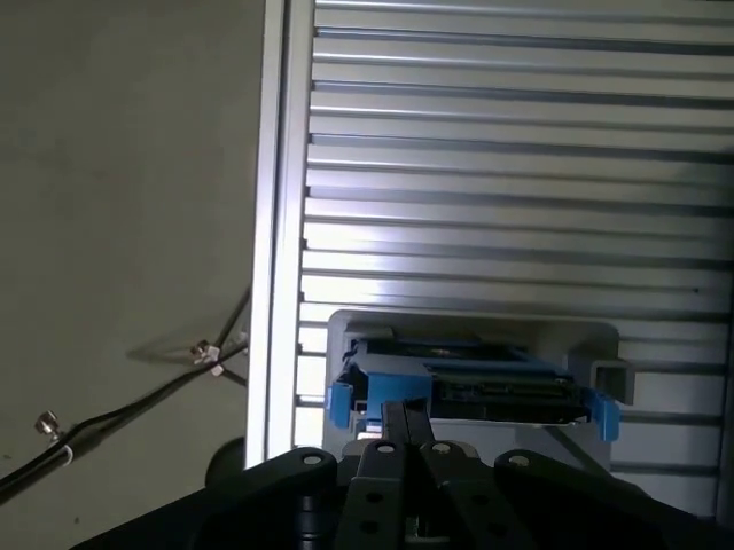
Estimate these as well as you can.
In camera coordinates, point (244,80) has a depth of 112.5 centimetres.
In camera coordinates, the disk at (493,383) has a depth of 19.4 centimetres.
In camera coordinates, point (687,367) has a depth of 33.8 centimetres.
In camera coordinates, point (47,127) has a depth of 115.0 centimetres.
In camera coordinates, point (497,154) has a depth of 33.8 centimetres.
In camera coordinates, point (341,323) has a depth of 33.5 centimetres.
